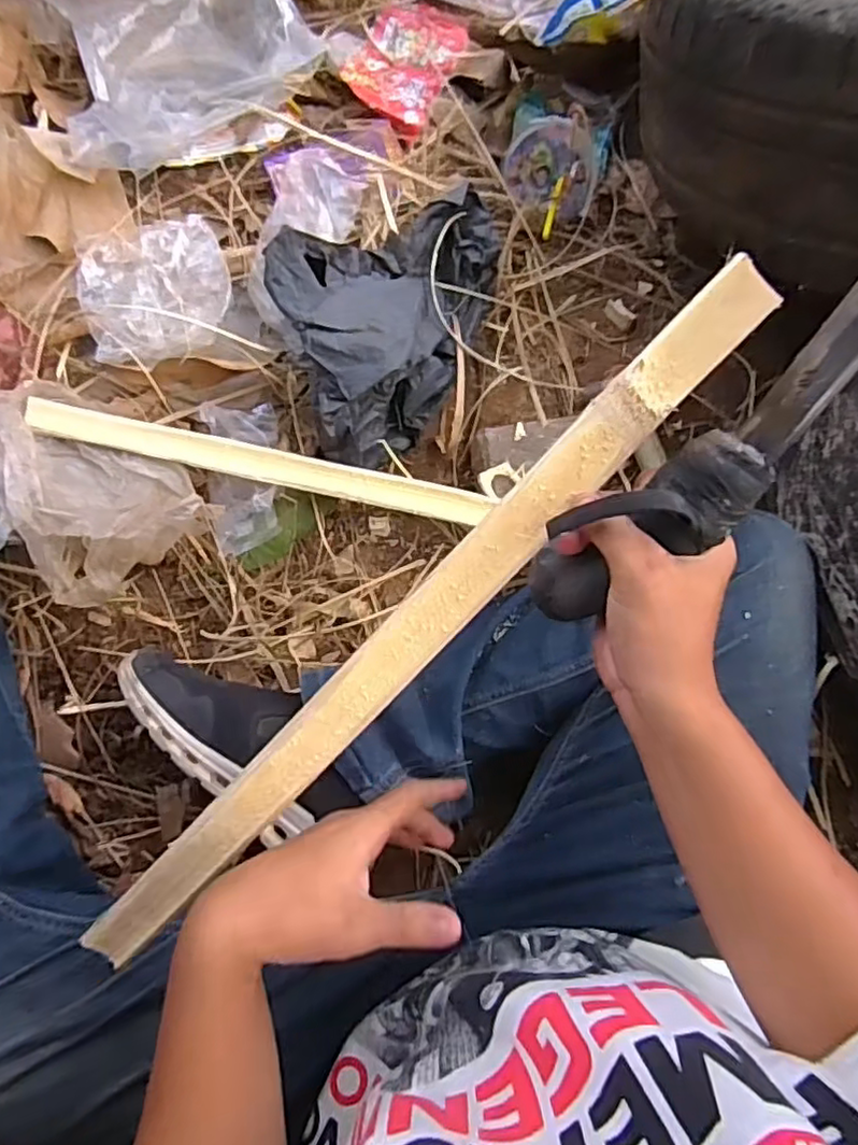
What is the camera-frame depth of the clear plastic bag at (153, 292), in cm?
62.5
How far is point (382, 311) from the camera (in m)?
0.58
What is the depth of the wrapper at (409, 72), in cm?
71.5
